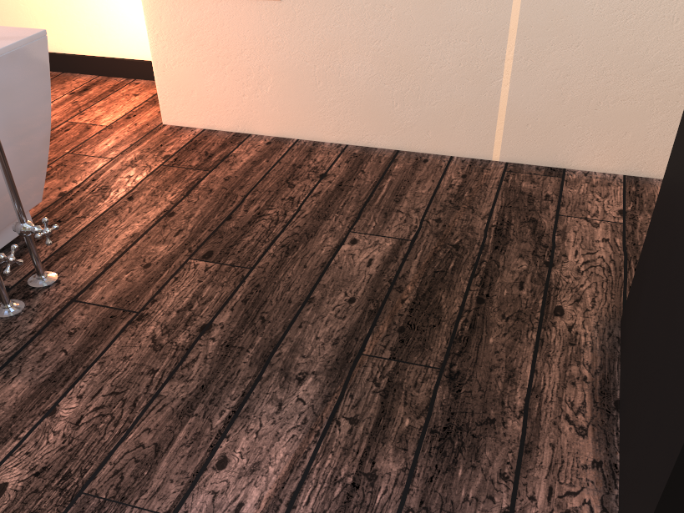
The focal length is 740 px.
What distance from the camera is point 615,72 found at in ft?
8.35

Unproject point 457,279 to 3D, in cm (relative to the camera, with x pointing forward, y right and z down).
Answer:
(217, 34, 7)

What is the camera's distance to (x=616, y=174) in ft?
9.01

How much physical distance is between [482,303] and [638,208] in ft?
2.67

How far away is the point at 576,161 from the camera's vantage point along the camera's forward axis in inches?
109

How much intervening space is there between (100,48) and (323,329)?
2461 millimetres

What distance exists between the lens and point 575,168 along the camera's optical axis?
2.78m

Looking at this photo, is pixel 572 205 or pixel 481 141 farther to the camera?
pixel 481 141

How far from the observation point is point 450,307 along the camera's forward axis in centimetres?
206

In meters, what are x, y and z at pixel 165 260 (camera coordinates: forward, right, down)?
(2.27, -0.54, 0.01)

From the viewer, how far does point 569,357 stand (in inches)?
73.7

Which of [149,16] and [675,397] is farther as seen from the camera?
[149,16]

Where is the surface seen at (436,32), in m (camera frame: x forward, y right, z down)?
(2.65, 0.34, -0.80)

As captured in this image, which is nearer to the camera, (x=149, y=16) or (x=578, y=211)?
(x=578, y=211)

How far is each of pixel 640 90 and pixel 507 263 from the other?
845 millimetres

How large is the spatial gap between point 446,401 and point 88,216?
1.44m

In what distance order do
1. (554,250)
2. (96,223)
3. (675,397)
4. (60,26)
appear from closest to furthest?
(675,397) → (554,250) → (96,223) → (60,26)

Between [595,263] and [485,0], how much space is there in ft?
3.23

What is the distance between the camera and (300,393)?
1.77 metres

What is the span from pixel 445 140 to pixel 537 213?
1.80ft

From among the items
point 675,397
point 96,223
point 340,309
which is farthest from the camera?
point 96,223

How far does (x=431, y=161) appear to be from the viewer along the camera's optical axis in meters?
2.86

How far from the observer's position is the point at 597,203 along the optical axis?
2560 mm
